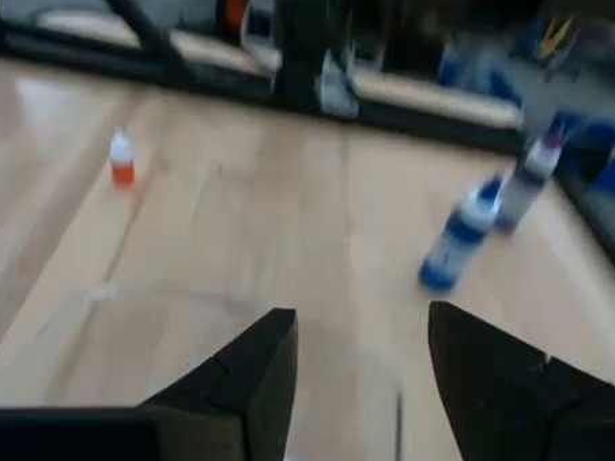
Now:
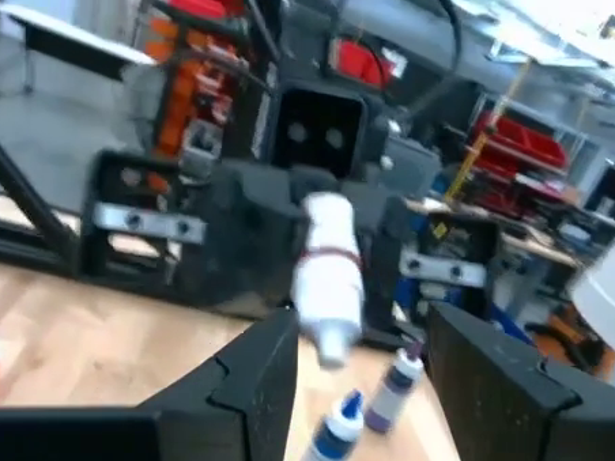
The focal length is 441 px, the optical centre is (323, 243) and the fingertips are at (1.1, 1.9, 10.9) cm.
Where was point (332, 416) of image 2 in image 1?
[467, 202]
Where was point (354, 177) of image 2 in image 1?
out of view
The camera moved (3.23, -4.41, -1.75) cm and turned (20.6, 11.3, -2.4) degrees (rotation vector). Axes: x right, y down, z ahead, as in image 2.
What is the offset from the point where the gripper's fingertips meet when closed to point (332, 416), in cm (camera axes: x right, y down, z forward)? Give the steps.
Same point in image 1: (467, 202)
Lens distortion: small
Without the rotation = (467, 202) rotated by (-20.6, -11.3, 2.4) degrees = (376, 367)
Parallax in y = 367 - 416 = -49 px
Pixels from centre = 367 - 243 = 124 px
Depth = (focal length * move down - pixels from centre * move ahead) / parallax = (441 * (-4.41) - 124 * (-1.75)) / (-49) = (-1944.81 - (-217)) / (-49) = -1727.81 / (-49) = 35.3 cm
Right of the camera = (x - centre x) * depth / focal length = (332 - 323) * 35.3 / 441 = 0.7 cm
Down from the camera = (y - centre y) * depth / focal length = (416 - 243) * 35.3 / 441 = 13.8 cm
Offset = (right, down, depth) - fingertips = (0.7, 13.8, 35.3) - (1.1, 1.9, 10.9) = (-0.4, 11.9, 24.4) cm
Between the fingers? no
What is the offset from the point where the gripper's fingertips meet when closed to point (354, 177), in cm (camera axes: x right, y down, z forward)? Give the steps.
Same point in image 1: out of view, so can't triangulate
Estimated depth ≈ 21.7 cm
Right of the camera = (x - centre x) * depth / focal length = (354 - 323) * 21.7 / 441 = 1.5 cm
Down from the camera = (y - centre y) * depth / focal length = (177 - 243) * 21.7 / 441 = -3.2 cm
Offset = (right, down, depth) - fingertips = (1.5, -3.2, 21.7) - (1.1, 1.9, 10.9) = (0.4, -5.1, 10.8) cm
Between the fingers? no
